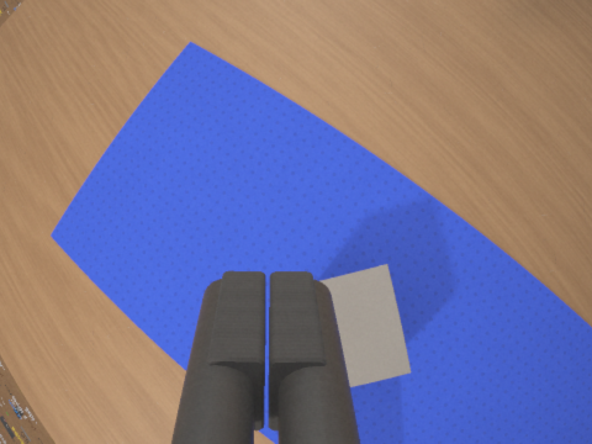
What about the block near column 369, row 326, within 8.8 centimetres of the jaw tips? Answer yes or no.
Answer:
No.
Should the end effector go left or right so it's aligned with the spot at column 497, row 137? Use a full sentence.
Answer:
Relative to the end effector, the spot at column 497, row 137 falls on the right.
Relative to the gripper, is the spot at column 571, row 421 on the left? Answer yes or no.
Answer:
No.
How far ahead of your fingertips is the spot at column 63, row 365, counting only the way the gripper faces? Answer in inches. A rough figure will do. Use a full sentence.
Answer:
The along-axis distance from the fingertips to the spot at column 63, row 365 works out to 8 inches.
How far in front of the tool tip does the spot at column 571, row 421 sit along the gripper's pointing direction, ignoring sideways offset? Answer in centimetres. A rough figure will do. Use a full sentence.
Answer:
The remaining forward travel before the fingers are even with the spot at column 571, row 421 is 9 centimetres.
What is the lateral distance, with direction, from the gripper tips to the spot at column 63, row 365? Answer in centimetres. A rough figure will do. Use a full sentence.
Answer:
The left/right displacement of the spot at column 63, row 365 relative to the tool tip is 22 centimetres left.
